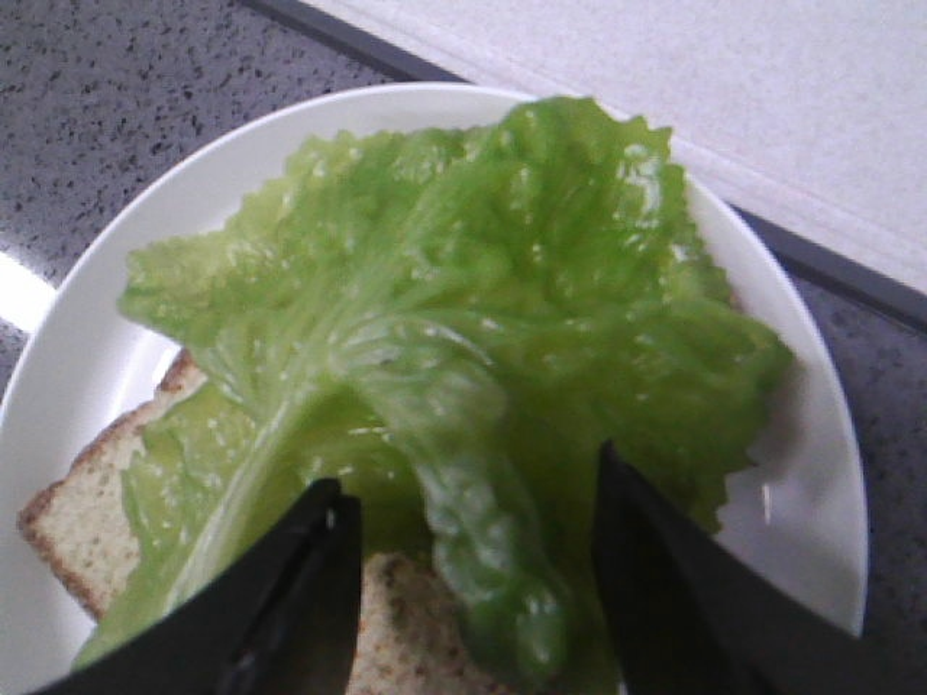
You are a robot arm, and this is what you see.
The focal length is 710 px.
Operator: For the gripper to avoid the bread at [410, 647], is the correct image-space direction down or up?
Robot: up
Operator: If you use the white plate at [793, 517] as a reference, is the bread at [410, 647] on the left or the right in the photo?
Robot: left
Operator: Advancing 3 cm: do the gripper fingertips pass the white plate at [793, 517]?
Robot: Yes.
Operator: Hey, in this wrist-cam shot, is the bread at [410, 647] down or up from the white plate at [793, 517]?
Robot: down
